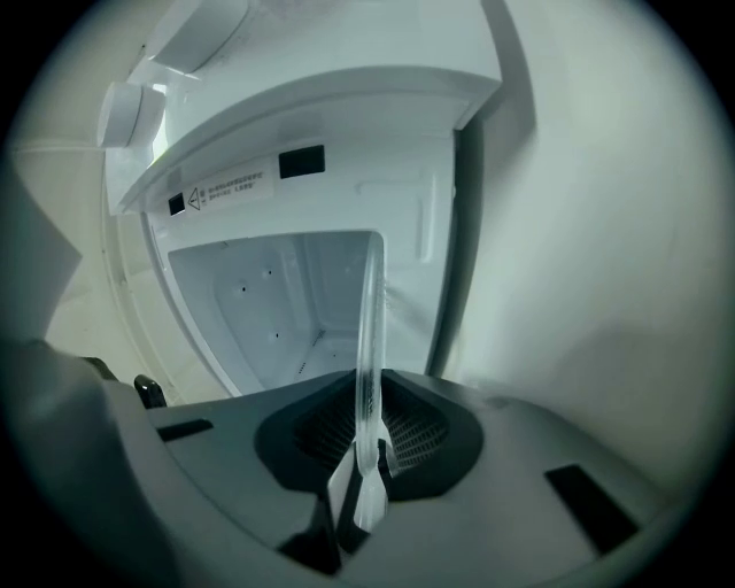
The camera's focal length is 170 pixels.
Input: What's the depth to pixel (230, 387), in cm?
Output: The depth is 16.2 centimetres.
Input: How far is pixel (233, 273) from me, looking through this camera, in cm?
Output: Around 17.6 centimetres.
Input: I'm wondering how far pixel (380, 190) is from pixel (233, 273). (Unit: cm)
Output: It's about 20.2 centimetres.
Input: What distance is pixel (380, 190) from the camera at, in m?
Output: Around 0.066 metres.
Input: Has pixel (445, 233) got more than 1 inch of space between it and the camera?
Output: yes
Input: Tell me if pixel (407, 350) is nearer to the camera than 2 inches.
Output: no
